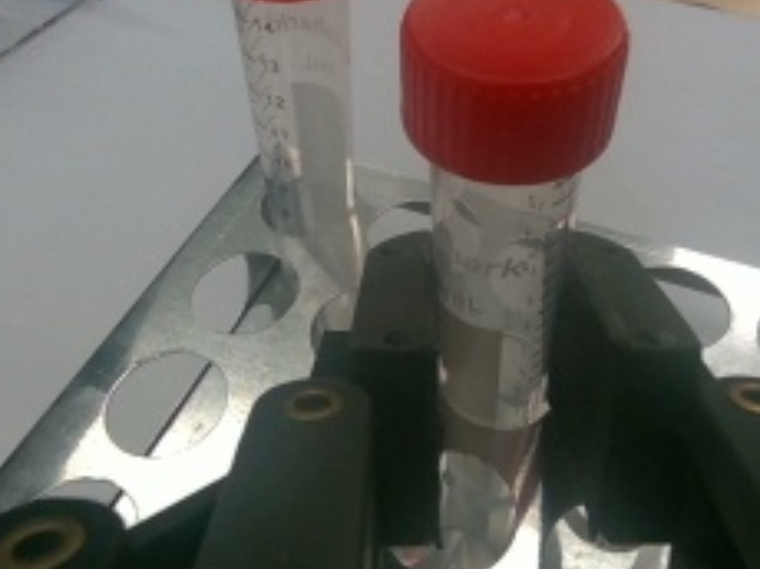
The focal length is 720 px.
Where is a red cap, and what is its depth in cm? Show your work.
Position in the image: (513, 34)
Edges: (404, 74), (622, 74)
Size in the image = 622 - 404 = 218 px
Real size ≈ 1.8 cm
Distance from the camera = focal length × real size / size in the image = 720 × 1.8 / 218 = 5.9 cm
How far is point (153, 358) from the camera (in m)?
0.117
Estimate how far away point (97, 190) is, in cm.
24.8
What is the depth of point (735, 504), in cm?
6.3
